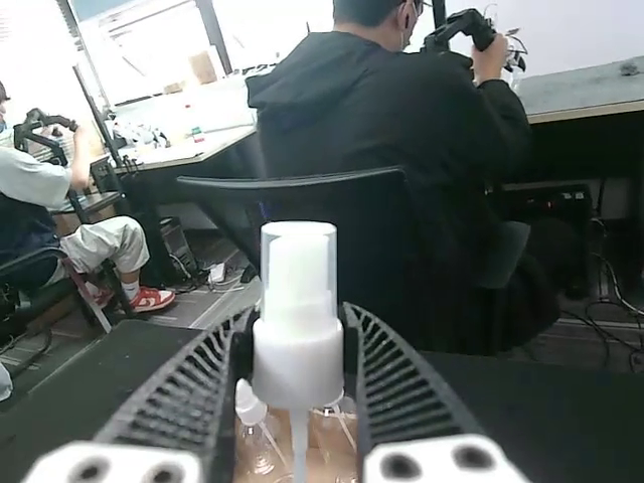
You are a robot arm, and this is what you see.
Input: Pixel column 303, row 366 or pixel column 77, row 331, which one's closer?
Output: pixel column 303, row 366
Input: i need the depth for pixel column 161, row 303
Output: approximately 208 cm
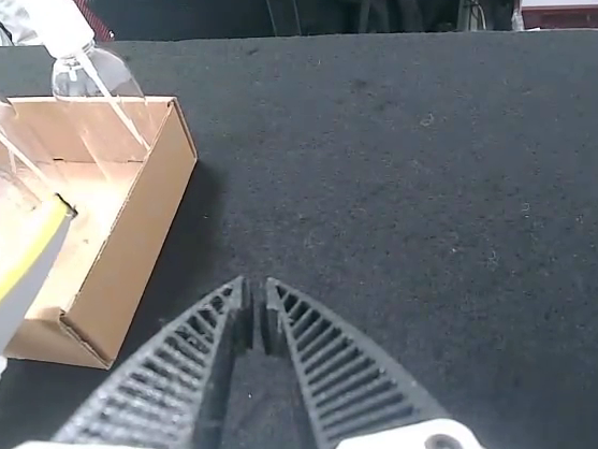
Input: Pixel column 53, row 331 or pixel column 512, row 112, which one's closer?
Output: pixel column 53, row 331
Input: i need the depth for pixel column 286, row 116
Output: approximately 35 cm
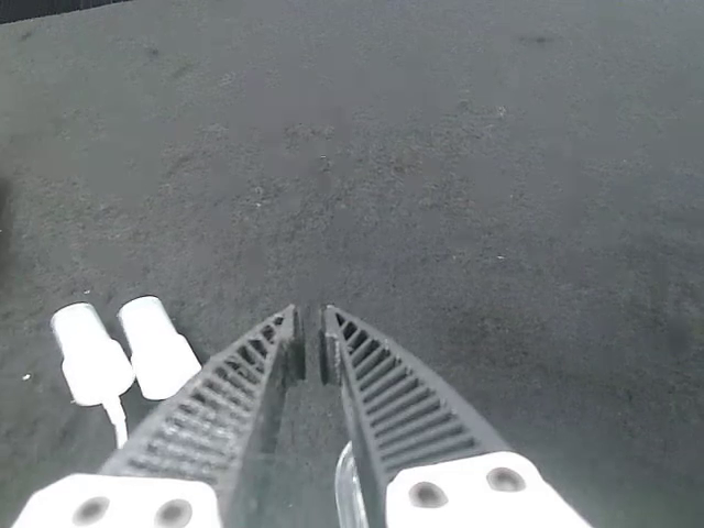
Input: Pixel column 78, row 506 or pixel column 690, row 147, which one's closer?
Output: pixel column 78, row 506
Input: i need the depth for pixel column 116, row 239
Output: approximately 26 cm
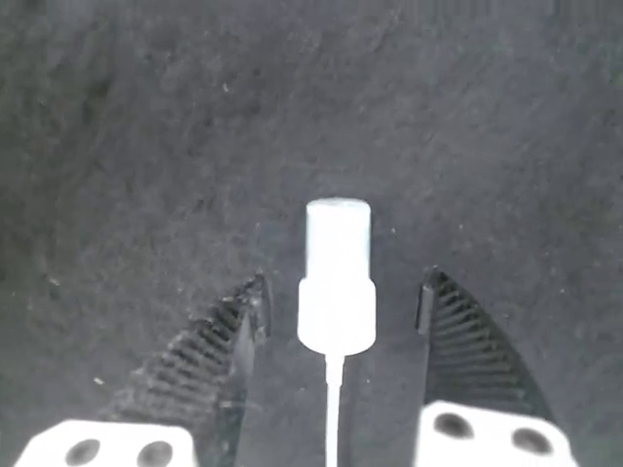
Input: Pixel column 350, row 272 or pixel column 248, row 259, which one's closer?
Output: pixel column 350, row 272
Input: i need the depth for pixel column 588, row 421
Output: approximately 17 cm
